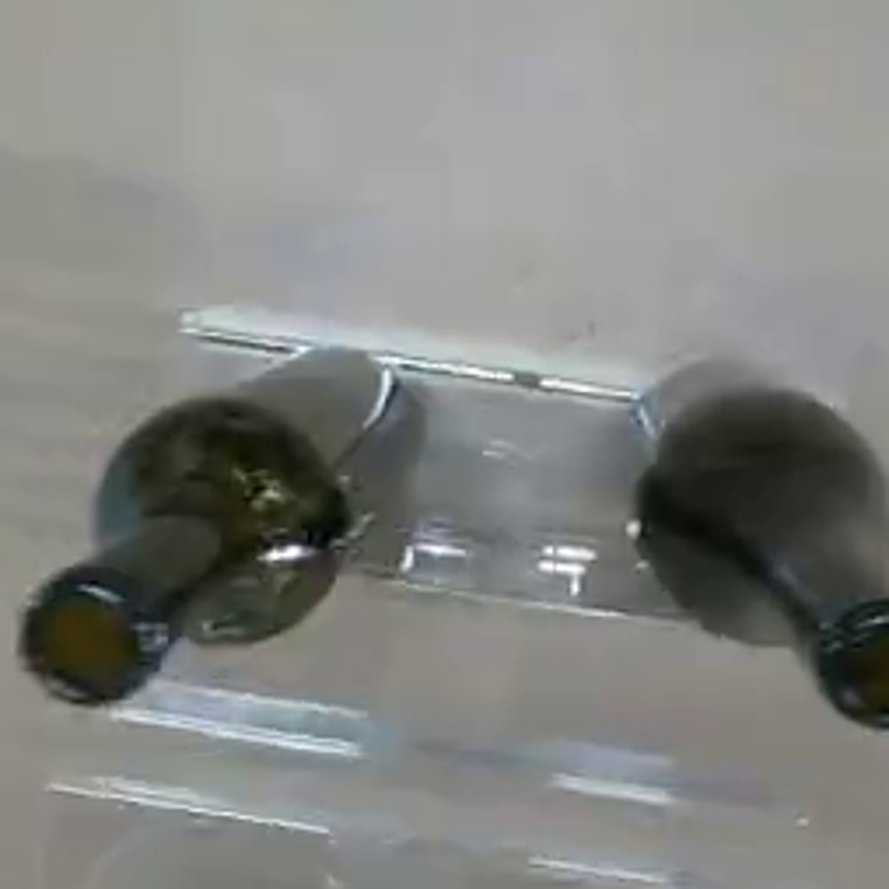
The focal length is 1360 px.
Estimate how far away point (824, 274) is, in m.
0.58
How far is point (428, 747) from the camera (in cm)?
63.5
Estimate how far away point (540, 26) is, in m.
0.57
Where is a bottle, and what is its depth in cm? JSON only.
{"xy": [236, 505], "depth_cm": 35.4}
